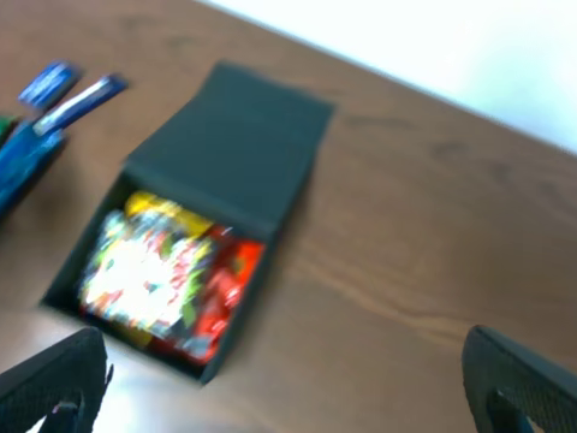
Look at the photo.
[request] If I'm looking through this camera, how far away is the point at (534, 378)?
(A) 0.037 m (B) 0.068 m
[reply] B
[request] At what distance from the camera does the point at (83, 170) appear?
(A) 1.033 m (B) 0.535 m
[reply] B
[request] need distance the point at (4, 378) to the point at (91, 304)
(A) 0.279 m (B) 0.186 m (C) 0.419 m
[reply] C
[request] The point at (309, 187) closer than the point at (91, 304)?
(A) Yes (B) No
[reply] B
[request] Report the point-to-point distance between the point at (309, 187) and the point at (522, 120).
(A) 2.261 m (B) 1.213 m (C) 0.651 m (D) 0.349 m
[reply] D
[request] At what distance from the camera does the point at (4, 378) appear?
(A) 0.022 m (B) 0.039 m (C) 0.069 m
[reply] C
[request] Tell me how far into the scene the point at (522, 42) sits, measured from the camera.
(A) 0.504 m (B) 0.218 m (C) 0.332 m (D) 0.144 m
[reply] A
[request] I want to know how far the point at (522, 42) is from the point at (534, 378).
(A) 0.566 m (B) 0.321 m
[reply] A
